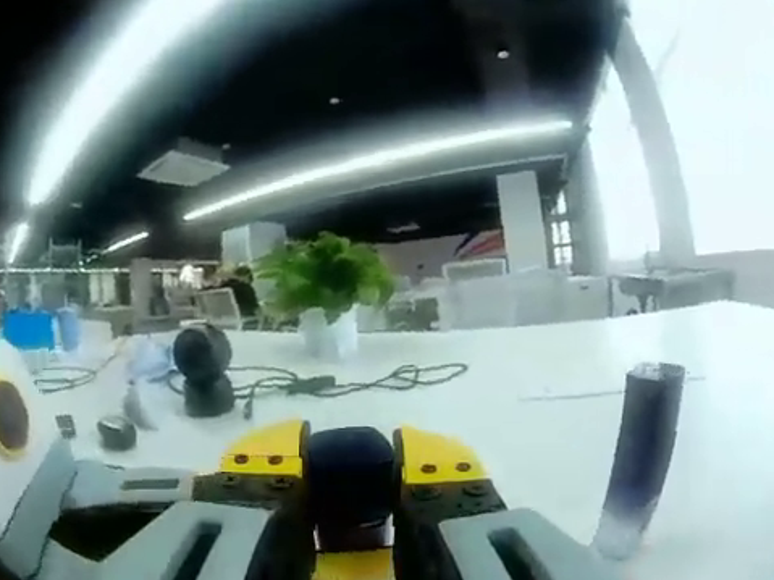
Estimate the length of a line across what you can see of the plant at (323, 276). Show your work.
True size ≈ 19.9 cm
Edge pixels: (313, 242), (337, 319)
Apparent size = sqrt((337 - 313)^2 + (319 - 242)^2) = 81 px
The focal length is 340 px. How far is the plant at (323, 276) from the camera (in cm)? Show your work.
Distance from the camera = focal length * true size / apparent size = 340 * 19.9 / 81 = 83.5 cm
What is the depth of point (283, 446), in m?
0.08
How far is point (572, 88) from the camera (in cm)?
280.7
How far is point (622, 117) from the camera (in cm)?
224.5
